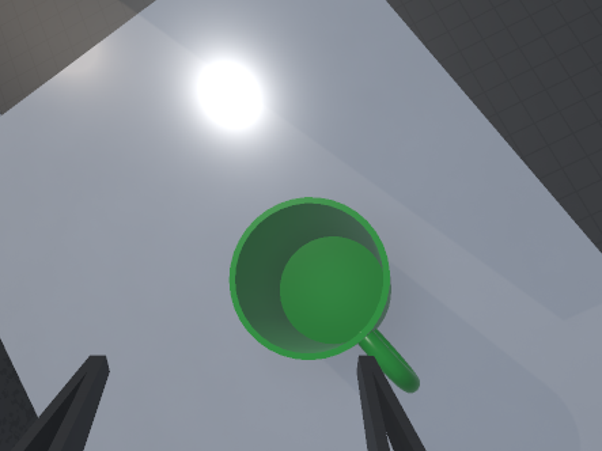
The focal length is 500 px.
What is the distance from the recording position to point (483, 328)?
0.311 metres

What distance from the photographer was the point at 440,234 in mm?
326

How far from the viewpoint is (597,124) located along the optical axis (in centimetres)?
32.1

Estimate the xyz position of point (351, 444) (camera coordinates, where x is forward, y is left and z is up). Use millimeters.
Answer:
(312, -32, -137)

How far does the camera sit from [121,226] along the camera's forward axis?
0.368m

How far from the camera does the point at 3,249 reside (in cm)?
38.2

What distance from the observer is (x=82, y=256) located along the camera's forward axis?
0.369 metres

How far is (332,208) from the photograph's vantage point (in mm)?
243

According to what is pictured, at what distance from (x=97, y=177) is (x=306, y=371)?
21.1 cm

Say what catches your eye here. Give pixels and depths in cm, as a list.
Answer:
- mug (315, 284): 33.0 cm

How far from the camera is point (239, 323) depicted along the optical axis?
0.339 metres

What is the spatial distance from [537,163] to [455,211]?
60mm

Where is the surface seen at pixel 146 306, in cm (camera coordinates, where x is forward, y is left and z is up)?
(35.3, 10.9, -5.7)
